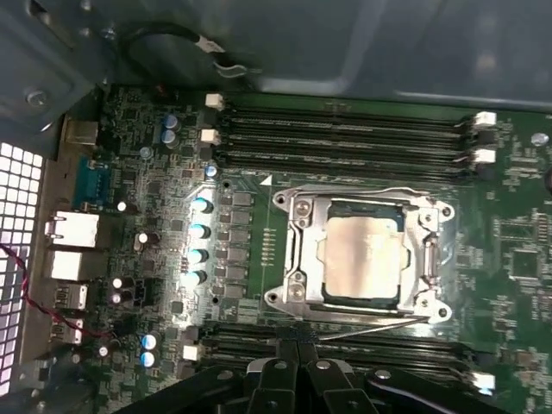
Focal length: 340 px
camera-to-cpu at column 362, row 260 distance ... 187 mm
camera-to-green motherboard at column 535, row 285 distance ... 191 mm
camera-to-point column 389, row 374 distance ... 107 mm
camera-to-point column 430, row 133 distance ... 199 mm
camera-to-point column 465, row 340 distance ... 190 mm
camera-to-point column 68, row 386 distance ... 184 mm
